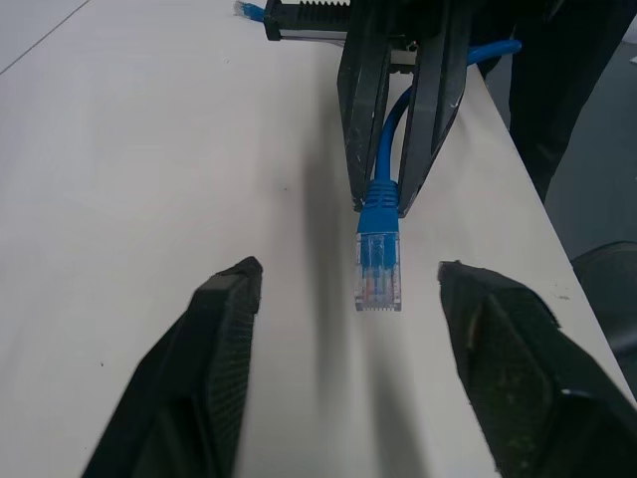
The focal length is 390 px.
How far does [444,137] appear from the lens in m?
0.115

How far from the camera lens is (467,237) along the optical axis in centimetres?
19.2

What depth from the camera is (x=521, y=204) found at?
0.208 metres

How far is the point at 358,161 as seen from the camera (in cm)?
11.2

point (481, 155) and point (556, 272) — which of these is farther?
point (481, 155)

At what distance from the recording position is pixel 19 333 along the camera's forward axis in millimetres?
166

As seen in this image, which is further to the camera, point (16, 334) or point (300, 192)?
point (300, 192)

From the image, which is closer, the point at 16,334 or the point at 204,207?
the point at 16,334

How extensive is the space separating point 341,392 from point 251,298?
7.0 cm

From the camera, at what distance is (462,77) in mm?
115

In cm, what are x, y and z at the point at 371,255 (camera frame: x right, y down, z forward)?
(1.4, 0.4, 10.5)

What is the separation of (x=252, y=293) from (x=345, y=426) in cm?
7.1

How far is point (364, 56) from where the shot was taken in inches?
4.63

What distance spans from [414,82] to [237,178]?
0.129 meters

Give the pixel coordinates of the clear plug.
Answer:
(378, 274)

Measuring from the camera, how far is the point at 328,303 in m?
0.169

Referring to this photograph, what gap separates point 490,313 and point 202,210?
0.165 m

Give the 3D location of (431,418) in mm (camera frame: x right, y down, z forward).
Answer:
(40, 64, 139)
